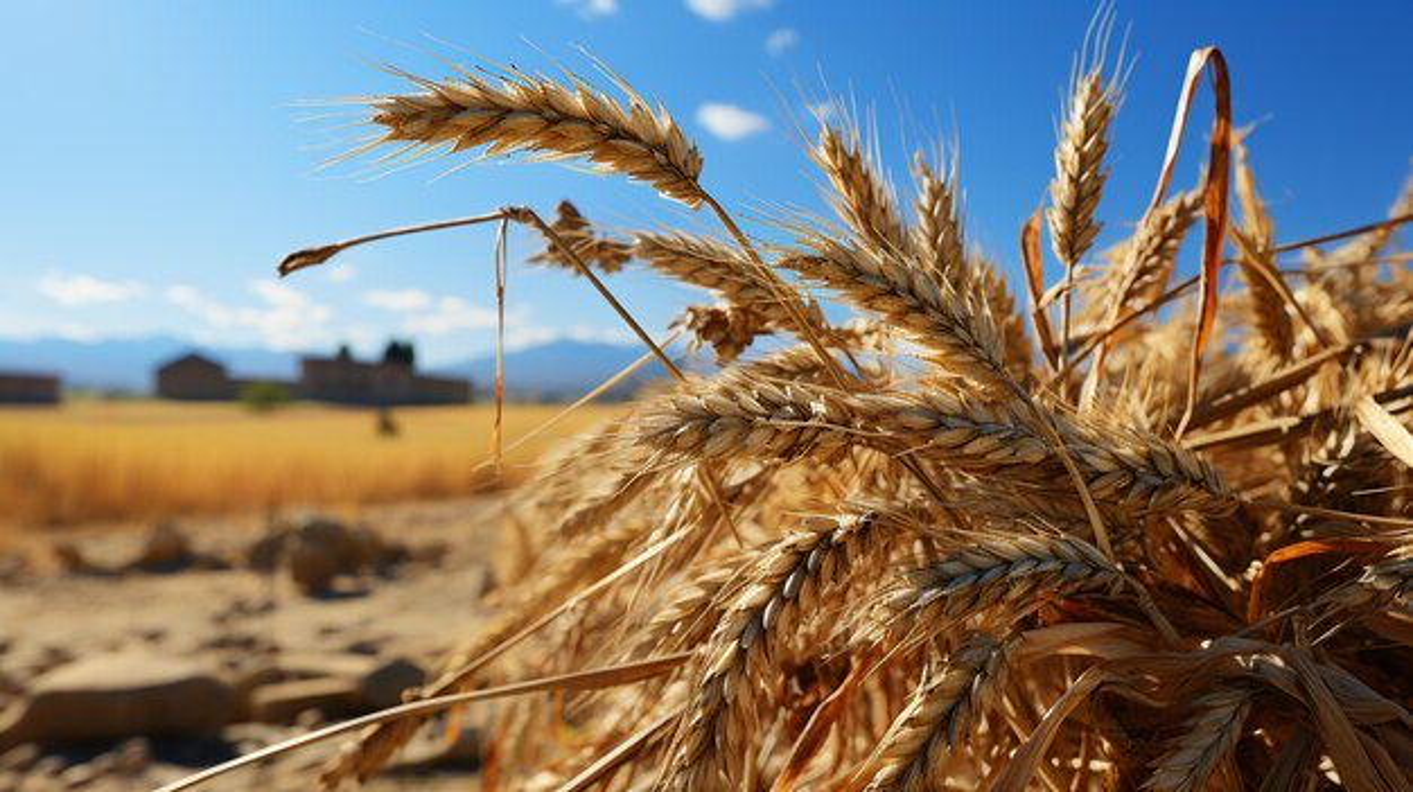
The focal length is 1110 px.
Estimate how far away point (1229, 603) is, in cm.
45.2
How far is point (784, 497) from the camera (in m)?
0.529
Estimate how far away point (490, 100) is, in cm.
41.5
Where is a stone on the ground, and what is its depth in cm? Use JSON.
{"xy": [360, 673], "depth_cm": 124.3}
